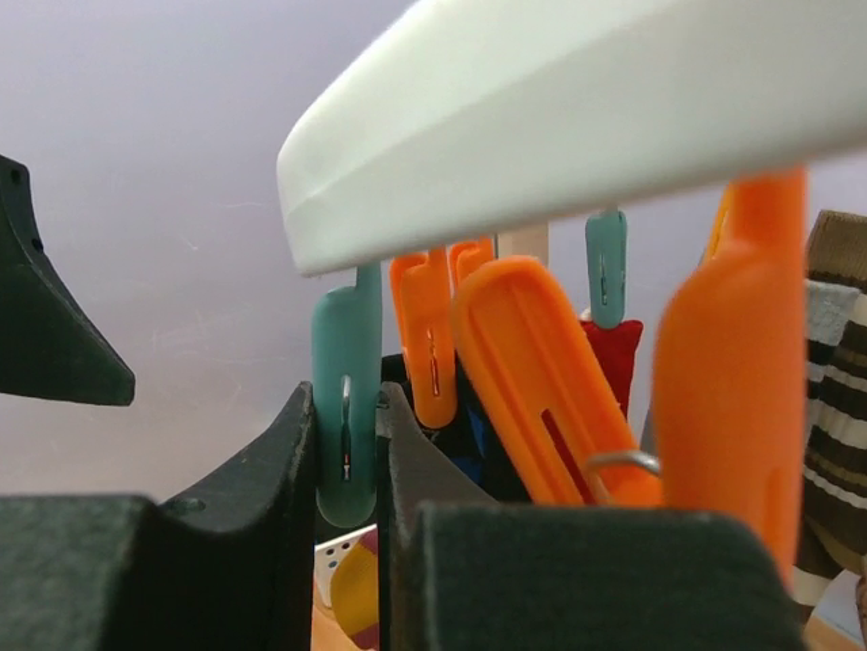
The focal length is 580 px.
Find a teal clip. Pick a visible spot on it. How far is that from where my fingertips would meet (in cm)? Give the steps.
Where the fingertips would meet: pixel (353, 399), depth ≈ 14.9 cm
Teal clip: pixel (347, 312), depth ≈ 12.5 cm
Forward = object depth - fingertip depth = 12.5 - 14.9 = -2.4 cm
Right of the fingertips ≈ 0.0 cm
Down from the fingertips ≈ -2.2 cm
Total distance = √(forward² + right² + down²) = √((-2.4)² + 0.0² + (-2.2)²) = 3.3 cm
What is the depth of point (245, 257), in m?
0.616
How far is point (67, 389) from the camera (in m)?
0.235
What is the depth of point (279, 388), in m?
0.675
